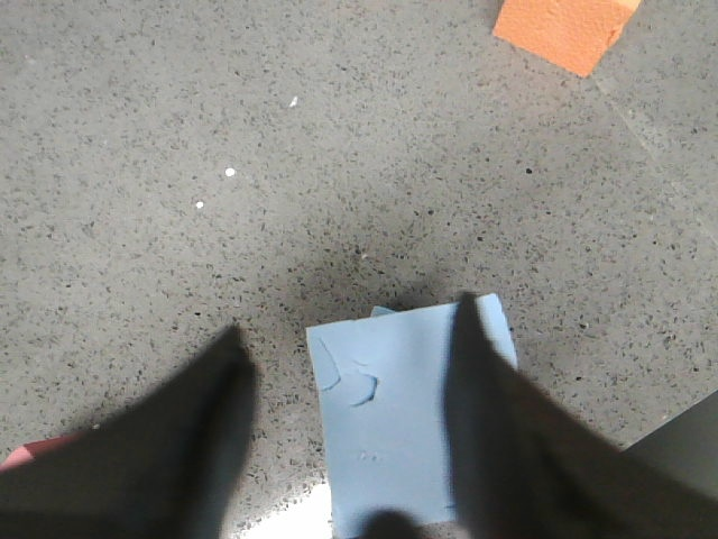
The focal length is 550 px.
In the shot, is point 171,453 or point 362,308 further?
point 362,308

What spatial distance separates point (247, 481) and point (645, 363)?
0.204 meters

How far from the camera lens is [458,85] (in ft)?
1.028

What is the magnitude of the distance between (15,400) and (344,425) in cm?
20.5

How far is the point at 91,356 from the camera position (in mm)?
280

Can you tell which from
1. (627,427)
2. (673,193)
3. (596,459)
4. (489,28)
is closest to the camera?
(596,459)

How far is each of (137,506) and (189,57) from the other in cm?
29.7

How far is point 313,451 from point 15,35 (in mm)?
291

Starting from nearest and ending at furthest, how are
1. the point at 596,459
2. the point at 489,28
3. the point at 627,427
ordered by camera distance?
the point at 596,459
the point at 627,427
the point at 489,28

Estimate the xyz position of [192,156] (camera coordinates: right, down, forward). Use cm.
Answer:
(-9.3, -4.8, 30.5)

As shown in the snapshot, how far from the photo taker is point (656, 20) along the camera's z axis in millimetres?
322

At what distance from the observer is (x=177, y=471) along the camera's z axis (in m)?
0.078

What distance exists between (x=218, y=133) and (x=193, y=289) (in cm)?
8.8

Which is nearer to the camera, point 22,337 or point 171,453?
point 171,453

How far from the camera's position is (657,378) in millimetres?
275

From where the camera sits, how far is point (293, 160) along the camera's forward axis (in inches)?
11.97

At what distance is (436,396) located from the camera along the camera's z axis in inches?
6.30

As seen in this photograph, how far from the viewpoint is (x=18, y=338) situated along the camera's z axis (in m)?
0.282

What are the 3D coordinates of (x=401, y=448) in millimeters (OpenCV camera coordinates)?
(12, 58, 157)

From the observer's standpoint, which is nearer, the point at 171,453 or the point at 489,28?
the point at 171,453

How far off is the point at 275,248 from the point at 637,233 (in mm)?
192

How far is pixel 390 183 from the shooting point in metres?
0.300

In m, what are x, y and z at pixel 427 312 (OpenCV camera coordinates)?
(0.021, 0.021, 0.168)
